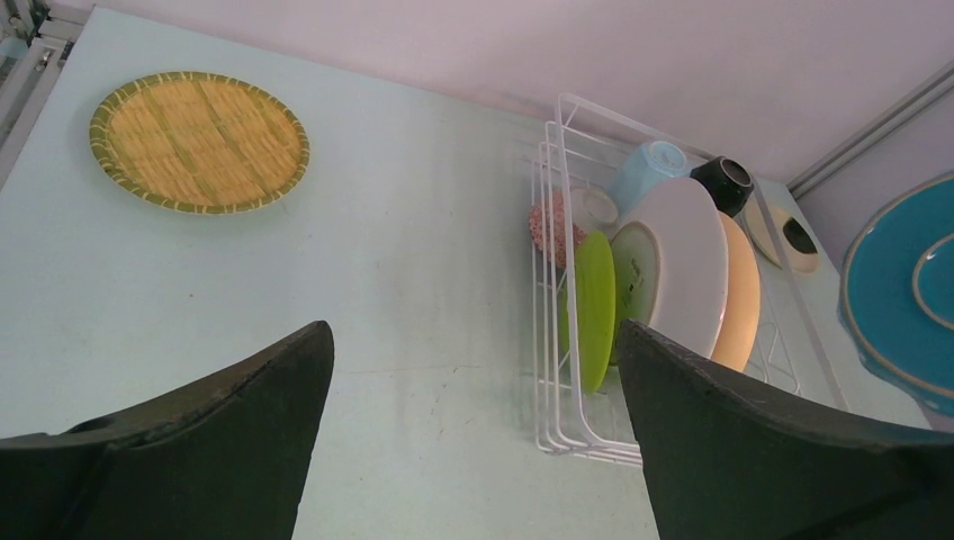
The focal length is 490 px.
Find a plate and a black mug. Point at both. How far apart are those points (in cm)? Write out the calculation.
Plate: at (677, 213), depth ≈ 38.7 cm
Black mug: at (720, 174), depth ≈ 56.4 cm
Gap across the image ≈ 14.0 cm
Depth gap = 56.4 - 38.7 = 17.7 cm
Total distance = √(gap across the image² + depth gap²) = √(14.0² + 17.7²) = 22.6 cm
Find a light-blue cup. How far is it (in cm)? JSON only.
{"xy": [657, 162], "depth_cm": 53.4}
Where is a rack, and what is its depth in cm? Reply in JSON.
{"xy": [584, 430], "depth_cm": 33.9}
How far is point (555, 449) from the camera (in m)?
0.439
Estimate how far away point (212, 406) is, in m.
0.083
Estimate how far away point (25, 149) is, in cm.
40.0
